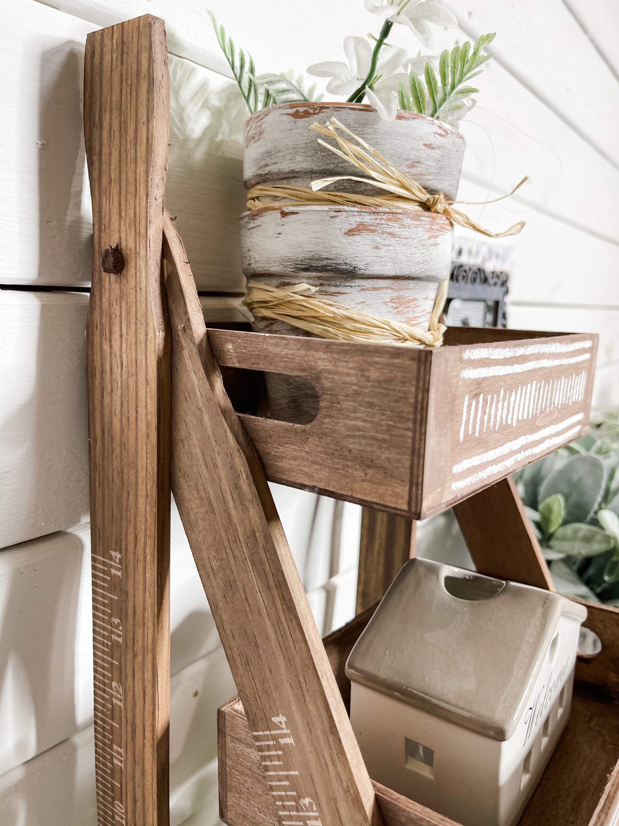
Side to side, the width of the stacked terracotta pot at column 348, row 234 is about 127 mm.
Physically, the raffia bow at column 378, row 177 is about 134 mm in length.
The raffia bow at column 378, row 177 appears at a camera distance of 417 mm.
